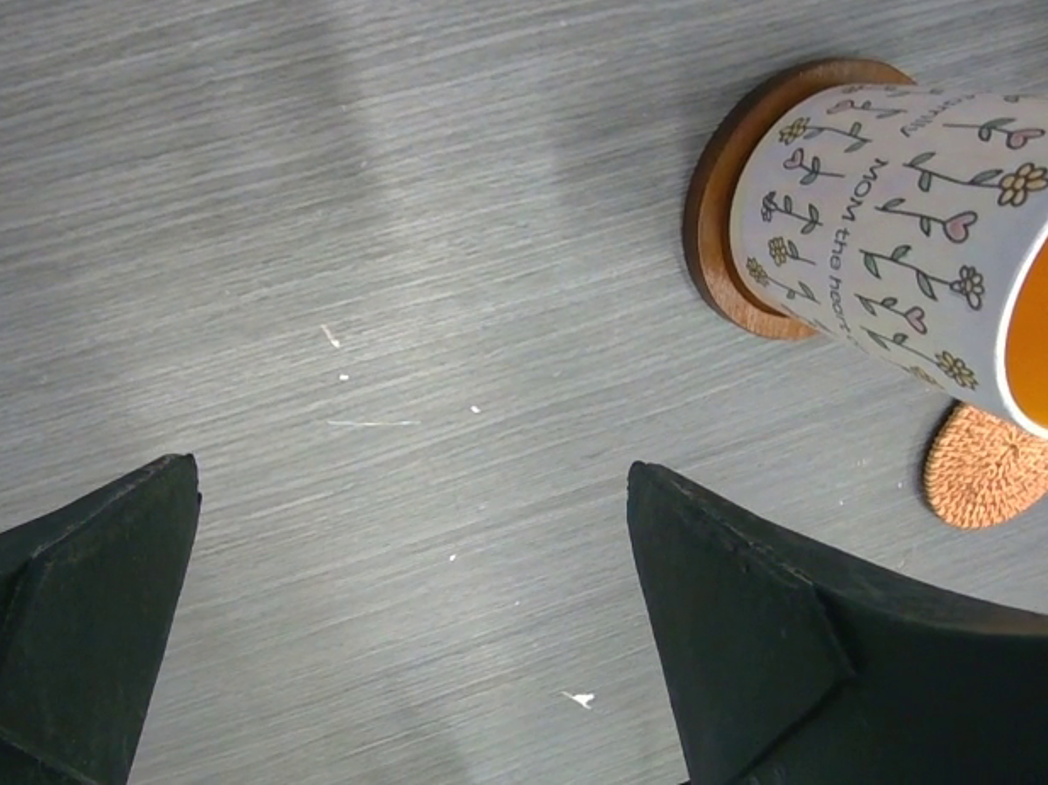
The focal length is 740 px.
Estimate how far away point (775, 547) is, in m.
0.10
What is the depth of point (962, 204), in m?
0.19
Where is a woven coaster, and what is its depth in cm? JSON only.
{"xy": [996, 466], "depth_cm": 37.7}
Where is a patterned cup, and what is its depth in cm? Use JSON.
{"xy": [935, 228], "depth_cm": 19.2}
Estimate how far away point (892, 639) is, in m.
0.07
